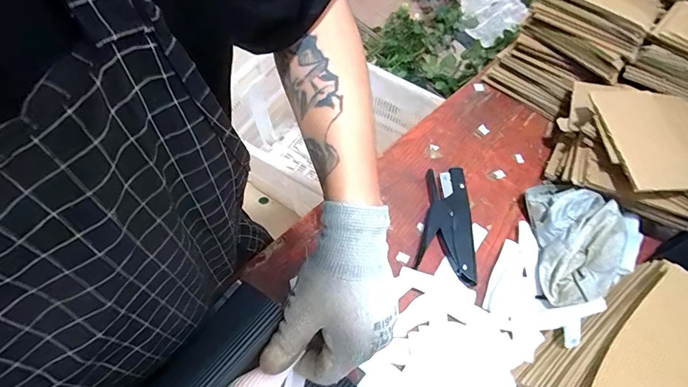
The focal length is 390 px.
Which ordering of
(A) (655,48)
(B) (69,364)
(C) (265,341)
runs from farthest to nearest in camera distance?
(A) (655,48) → (C) (265,341) → (B) (69,364)

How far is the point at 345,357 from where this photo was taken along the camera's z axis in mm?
256

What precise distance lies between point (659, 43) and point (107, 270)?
0.646 metres

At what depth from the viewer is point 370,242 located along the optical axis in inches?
10.62

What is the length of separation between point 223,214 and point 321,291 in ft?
0.289

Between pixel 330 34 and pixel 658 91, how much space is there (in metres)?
0.480

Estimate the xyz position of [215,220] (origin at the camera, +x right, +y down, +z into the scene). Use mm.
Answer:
(-90, 19, 271)

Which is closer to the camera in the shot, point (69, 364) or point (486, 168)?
point (69, 364)

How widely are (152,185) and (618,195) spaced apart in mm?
493

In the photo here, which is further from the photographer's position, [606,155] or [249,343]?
[606,155]

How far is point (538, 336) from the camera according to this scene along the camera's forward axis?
0.432 metres

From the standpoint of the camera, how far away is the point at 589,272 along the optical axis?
0.444 m

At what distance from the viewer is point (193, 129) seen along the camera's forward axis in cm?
20.4

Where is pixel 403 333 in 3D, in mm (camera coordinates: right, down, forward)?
(65, 154, 424)

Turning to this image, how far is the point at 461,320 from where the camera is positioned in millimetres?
435

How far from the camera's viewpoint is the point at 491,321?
435mm

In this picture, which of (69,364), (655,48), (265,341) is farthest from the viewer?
(655,48)

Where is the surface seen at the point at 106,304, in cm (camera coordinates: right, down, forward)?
(-12.2, 5.7, 19.9)

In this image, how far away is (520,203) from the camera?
20.56 inches

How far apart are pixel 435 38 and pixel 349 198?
70.44 inches

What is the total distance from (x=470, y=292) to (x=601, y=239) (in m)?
0.166

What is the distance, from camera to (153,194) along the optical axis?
196mm

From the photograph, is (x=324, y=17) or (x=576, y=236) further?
(x=576, y=236)
